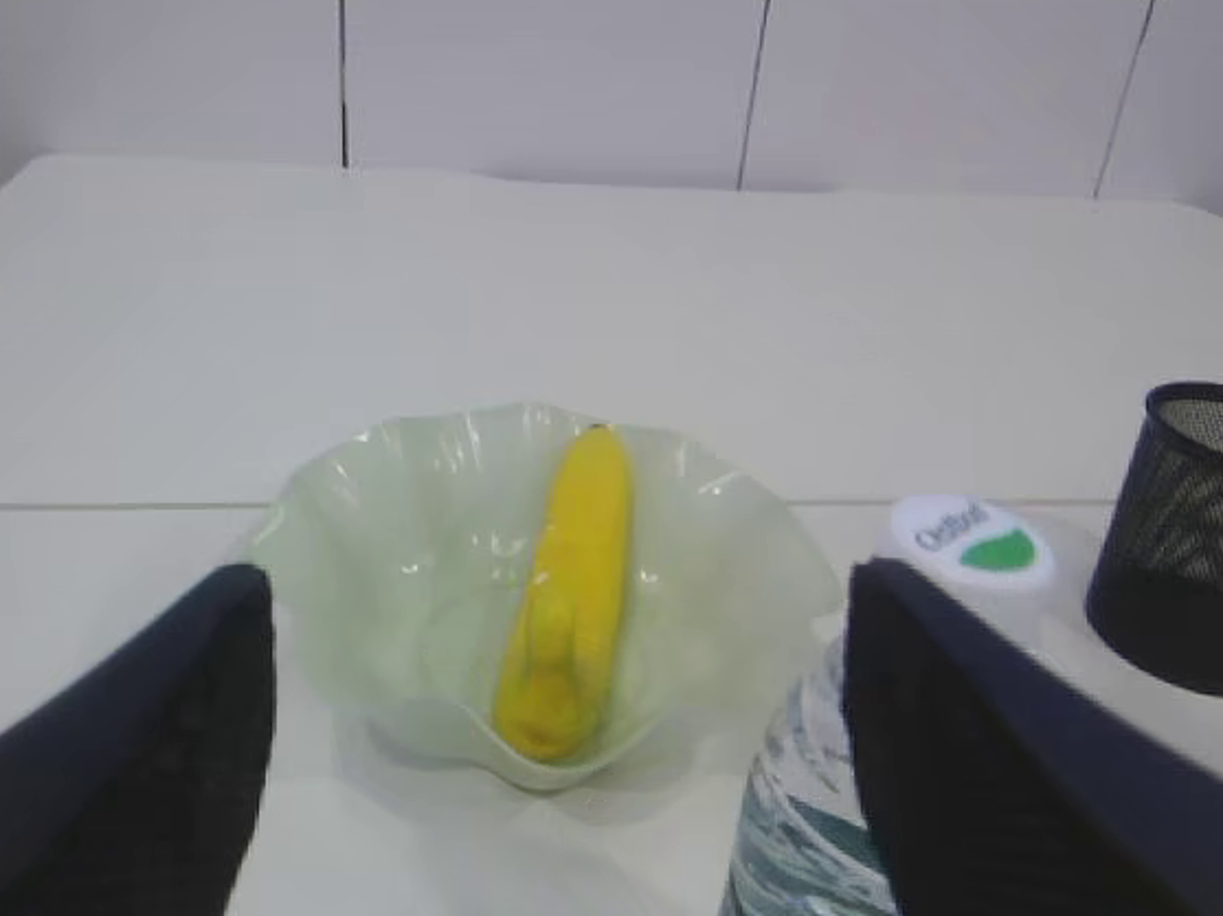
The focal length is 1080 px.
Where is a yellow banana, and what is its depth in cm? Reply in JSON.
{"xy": [556, 668], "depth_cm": 31.8}
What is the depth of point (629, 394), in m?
0.65
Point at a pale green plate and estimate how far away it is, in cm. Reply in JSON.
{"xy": [396, 548], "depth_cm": 46.0}
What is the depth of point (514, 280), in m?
0.81
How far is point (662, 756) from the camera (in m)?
0.39
